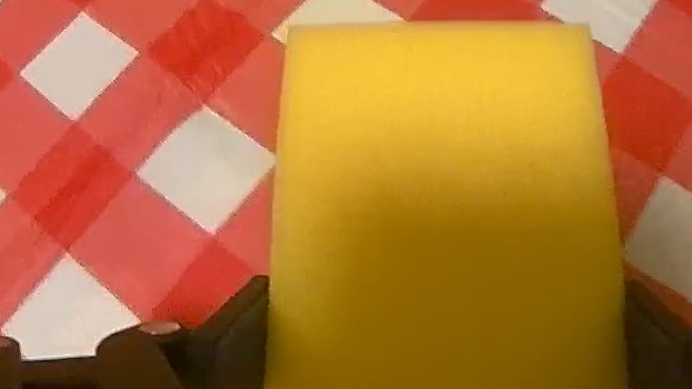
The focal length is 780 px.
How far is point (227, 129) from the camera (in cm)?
19.6
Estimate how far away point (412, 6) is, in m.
0.219
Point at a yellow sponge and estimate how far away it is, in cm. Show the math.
Location: (448, 280)
Edges: (271, 273), (622, 271)
Span in pixels = √((622 − 271)² + (273 − 271)²) = 351 px
Physical span ≈ 6.4 cm
Depth = focal length × physical span ÷ span in pixels = 780 × 6.4 ÷ 351 = 14.2 cm
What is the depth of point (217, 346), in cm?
10.7
